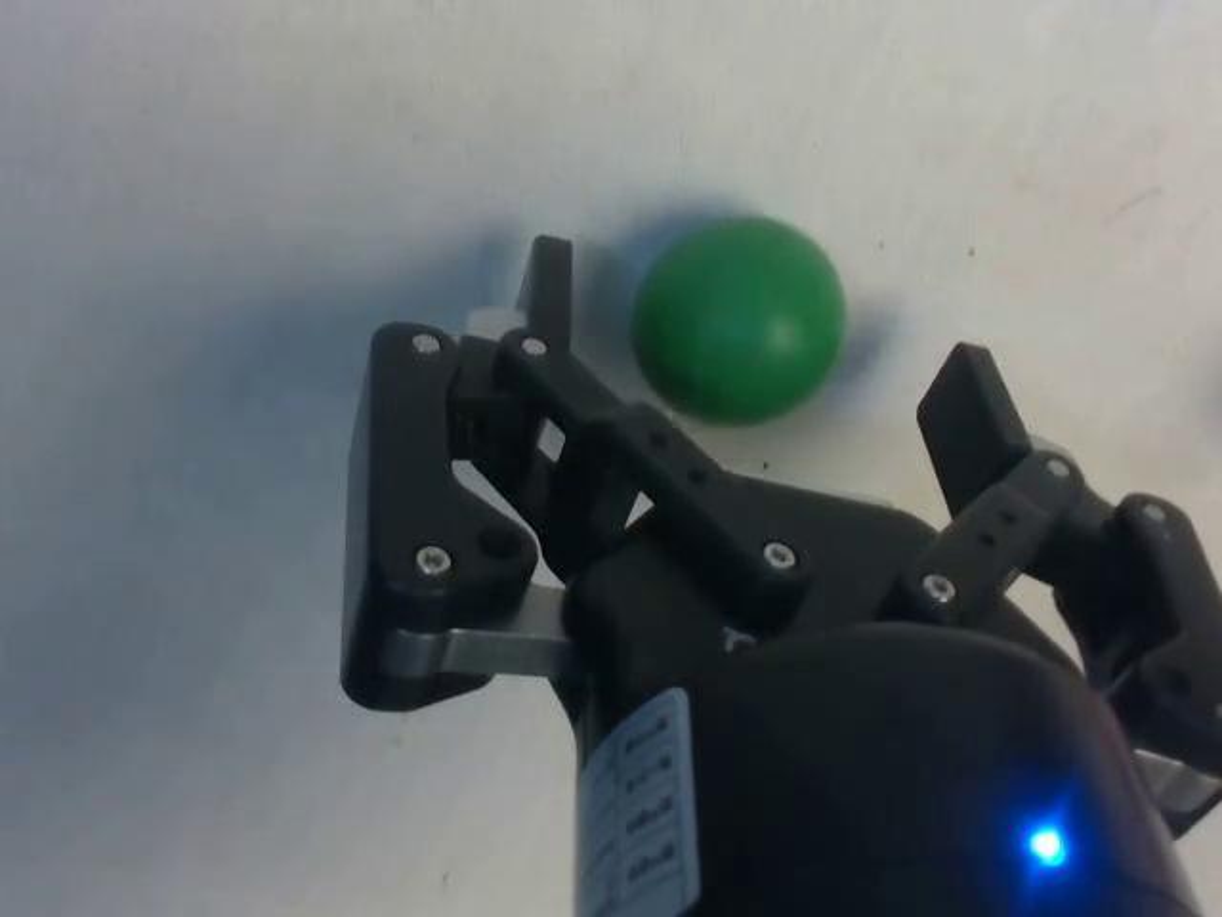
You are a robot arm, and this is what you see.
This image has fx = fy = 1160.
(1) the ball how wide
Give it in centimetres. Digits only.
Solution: 4.3
